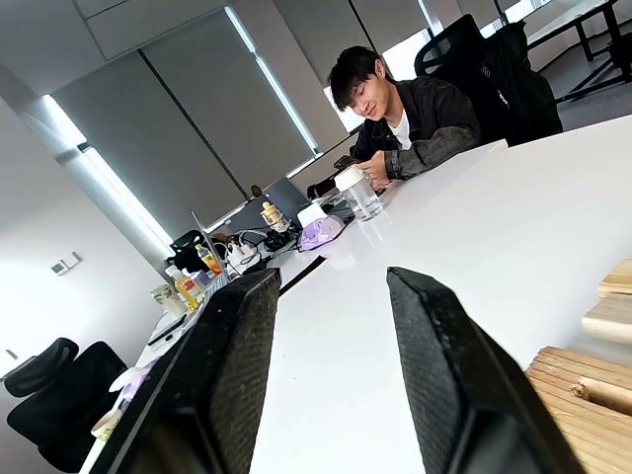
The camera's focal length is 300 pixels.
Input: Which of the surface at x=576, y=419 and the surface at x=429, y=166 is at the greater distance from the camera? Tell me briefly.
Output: The surface at x=429, y=166, I'd say.
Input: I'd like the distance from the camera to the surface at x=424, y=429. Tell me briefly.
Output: 2.7 inches from the camera.
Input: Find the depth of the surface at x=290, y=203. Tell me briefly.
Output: Approximately 39.9 inches.
